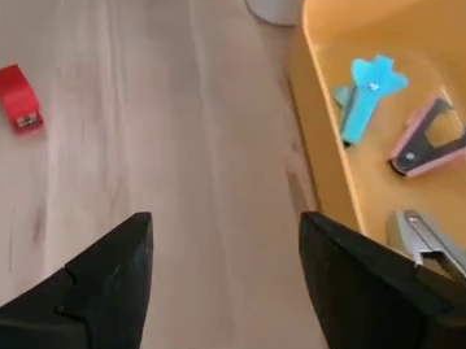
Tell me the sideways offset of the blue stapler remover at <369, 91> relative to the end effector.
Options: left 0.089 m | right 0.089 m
right 0.089 m
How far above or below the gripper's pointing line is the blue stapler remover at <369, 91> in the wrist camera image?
up 0.006 m
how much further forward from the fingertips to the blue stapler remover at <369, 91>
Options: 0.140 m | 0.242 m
0.140 m
